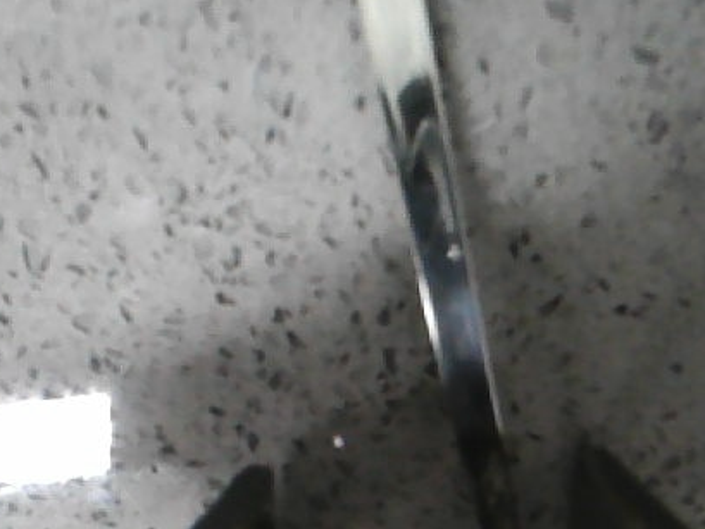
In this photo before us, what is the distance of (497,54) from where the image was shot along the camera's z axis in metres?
0.113

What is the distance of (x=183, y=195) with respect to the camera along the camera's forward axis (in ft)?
0.395

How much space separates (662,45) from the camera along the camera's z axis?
0.365ft

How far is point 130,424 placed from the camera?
12.6 centimetres

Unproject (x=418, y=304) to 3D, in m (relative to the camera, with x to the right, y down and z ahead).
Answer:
(0.009, 0.006, 0.119)

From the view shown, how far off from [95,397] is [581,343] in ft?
0.231

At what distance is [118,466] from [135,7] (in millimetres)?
65

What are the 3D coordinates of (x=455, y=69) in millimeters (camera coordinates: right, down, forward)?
(14, -26, 114)

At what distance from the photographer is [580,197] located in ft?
0.377

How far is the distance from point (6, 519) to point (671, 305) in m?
0.102

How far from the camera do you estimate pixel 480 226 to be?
4.56 inches

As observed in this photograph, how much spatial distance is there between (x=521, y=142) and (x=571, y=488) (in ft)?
0.165

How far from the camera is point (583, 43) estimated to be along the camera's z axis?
11.2 cm

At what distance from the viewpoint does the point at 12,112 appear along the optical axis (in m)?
0.121

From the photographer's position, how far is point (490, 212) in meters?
0.116

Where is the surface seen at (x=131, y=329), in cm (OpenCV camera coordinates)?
(-3.1, 0.9, 12.4)

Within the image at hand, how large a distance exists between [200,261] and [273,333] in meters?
0.014
